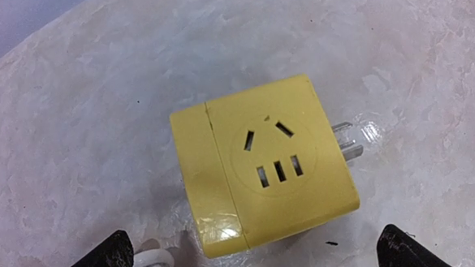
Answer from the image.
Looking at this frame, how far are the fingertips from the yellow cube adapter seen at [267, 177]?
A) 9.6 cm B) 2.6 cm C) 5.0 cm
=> B)
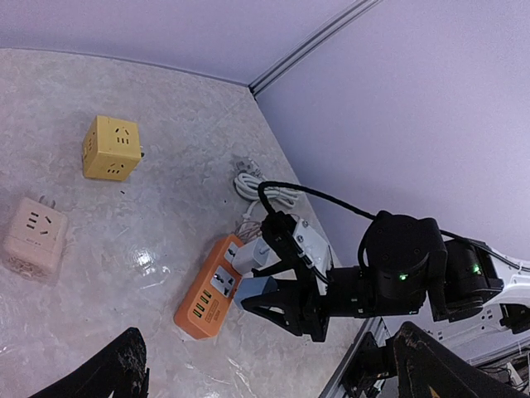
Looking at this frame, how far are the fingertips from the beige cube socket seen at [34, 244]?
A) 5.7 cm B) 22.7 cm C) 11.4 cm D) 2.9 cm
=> B)
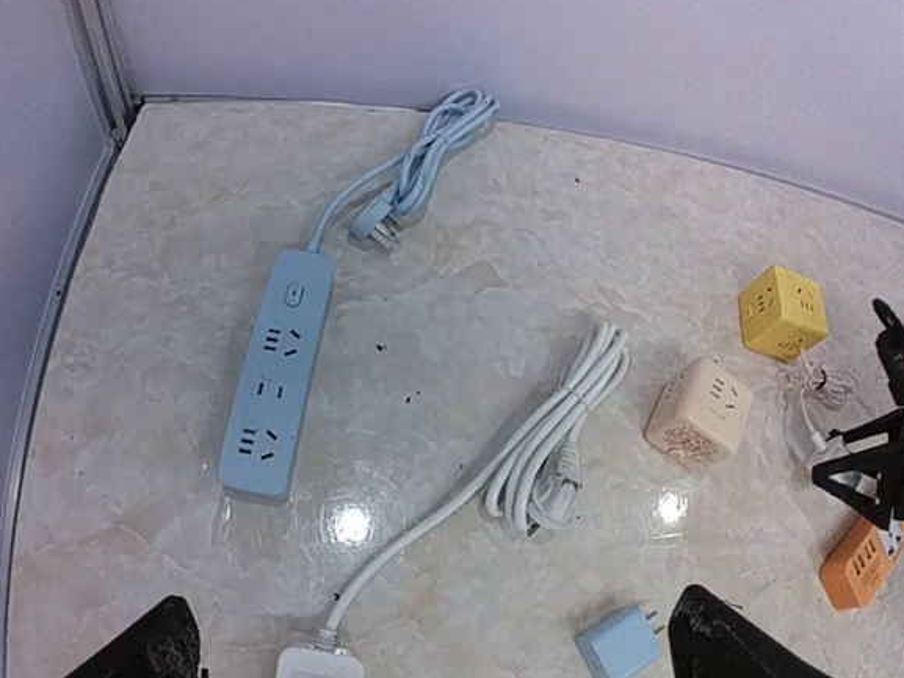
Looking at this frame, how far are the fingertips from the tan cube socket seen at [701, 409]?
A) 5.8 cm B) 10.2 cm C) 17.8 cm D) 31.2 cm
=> D)
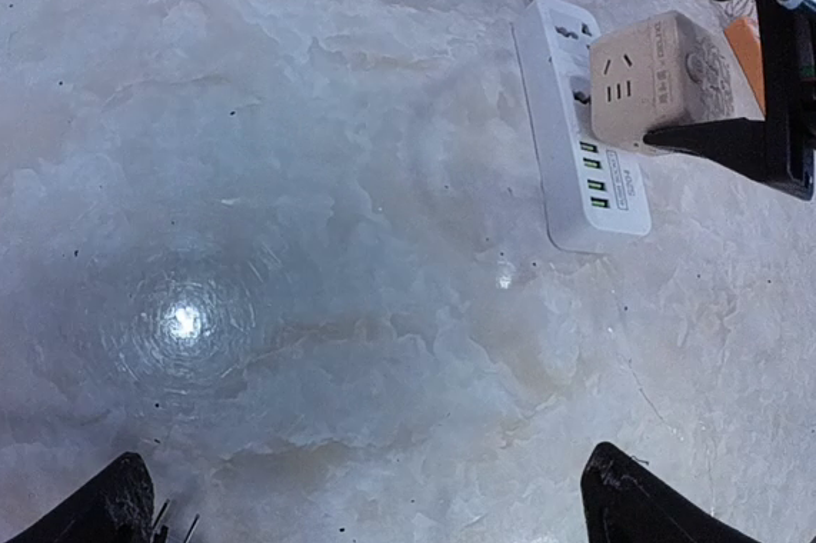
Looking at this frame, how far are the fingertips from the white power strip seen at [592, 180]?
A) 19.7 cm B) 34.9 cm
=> A)
